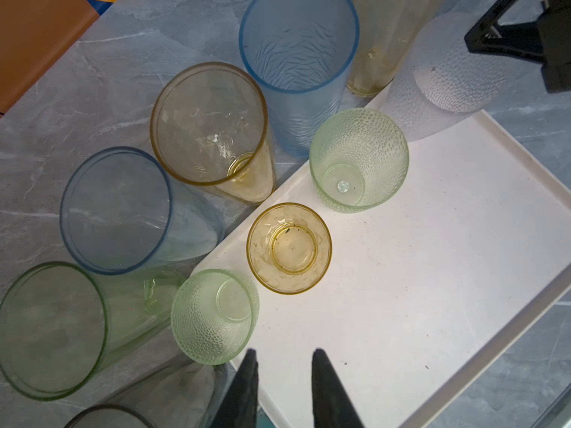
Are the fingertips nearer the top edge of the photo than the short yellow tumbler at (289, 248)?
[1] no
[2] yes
1
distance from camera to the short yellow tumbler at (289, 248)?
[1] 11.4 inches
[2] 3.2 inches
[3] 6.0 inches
1
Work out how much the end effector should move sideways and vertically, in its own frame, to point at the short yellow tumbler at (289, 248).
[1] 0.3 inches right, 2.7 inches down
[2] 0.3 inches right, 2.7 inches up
1
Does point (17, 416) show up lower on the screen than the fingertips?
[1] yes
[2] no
1
